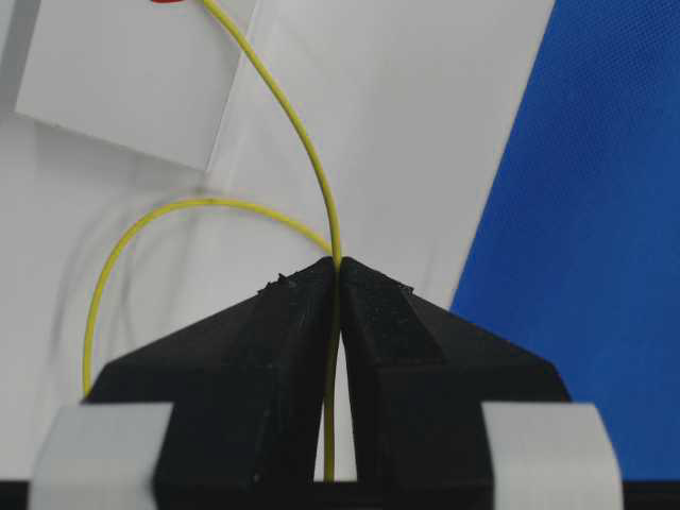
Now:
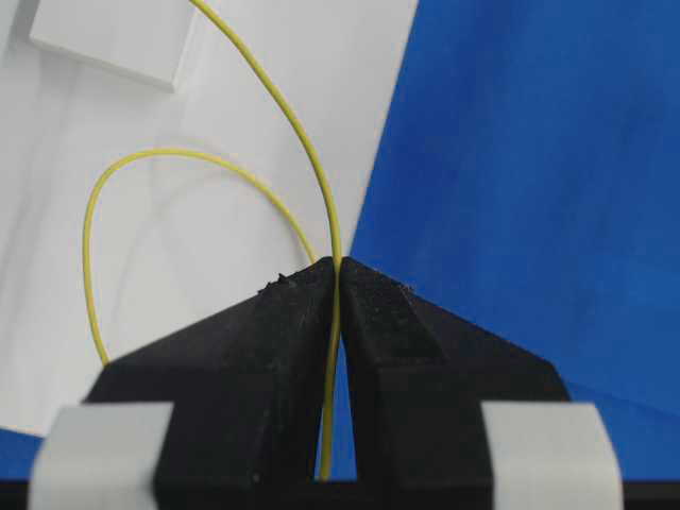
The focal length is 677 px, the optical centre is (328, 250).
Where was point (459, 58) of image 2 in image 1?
[587, 87]
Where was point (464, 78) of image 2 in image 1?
[593, 114]
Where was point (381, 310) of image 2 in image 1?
on the gripper
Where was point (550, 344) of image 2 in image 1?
[674, 456]
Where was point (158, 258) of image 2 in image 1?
hidden
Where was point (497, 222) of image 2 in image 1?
[621, 307]
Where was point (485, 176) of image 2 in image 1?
[609, 248]
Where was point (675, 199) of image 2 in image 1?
out of view
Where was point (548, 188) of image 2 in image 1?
out of view
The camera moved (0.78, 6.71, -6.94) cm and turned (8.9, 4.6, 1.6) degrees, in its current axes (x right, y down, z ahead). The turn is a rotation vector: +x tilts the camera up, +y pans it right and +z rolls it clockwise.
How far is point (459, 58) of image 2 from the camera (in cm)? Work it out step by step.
In image 1: (587, 87)
Lens distortion: small
With the camera's turn undone = (587, 87) rotated by (-8.9, -4.6, -1.6) degrees = (518, 192)
Parallax in y = 192 - 58 = 134 px
Pixels from centre = 192 - 250 = -58 px
Depth = (focal length * move down - pixels from centre * move ahead) / parallax = (677 * 6.71 - (-58) * (-6.94)) / 134 = (4542.67 - 402.52) / 134 = 4140.15 / 134 = 30.9 cm
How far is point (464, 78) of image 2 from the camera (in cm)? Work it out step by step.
In image 1: (593, 114)
Lens distortion: small
With the camera's turn undone = (593, 114) rotated by (-8.9, -4.6, -1.6) degrees = (525, 217)
Parallax in y = 217 - 78 = 139 px
Pixels from centre = 217 - 250 = -33 px
Depth = (focal length * move down - pixels from centre * move ahead) / parallax = (677 * 6.71 - (-33) * (-6.94)) / 139 = (4542.67 - 229.02) / 139 = 4313.65 / 139 = 31.0 cm
